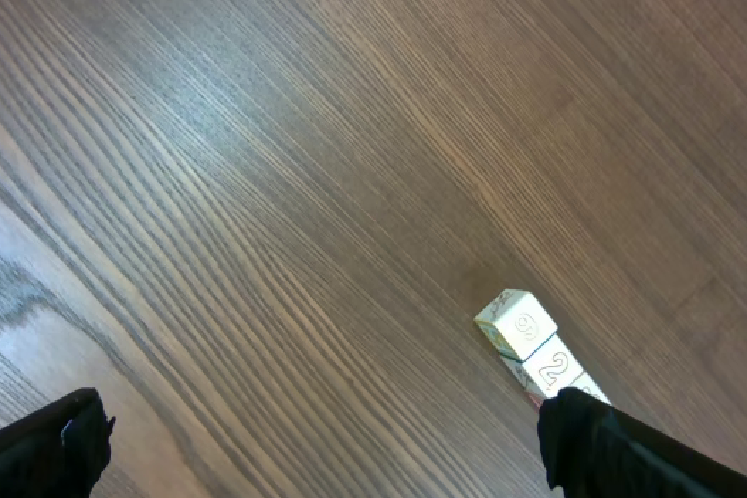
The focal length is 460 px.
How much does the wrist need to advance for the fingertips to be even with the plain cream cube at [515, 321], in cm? approx. 15.3 cm
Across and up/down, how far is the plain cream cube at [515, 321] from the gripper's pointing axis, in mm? right 108 mm, down 84 mm
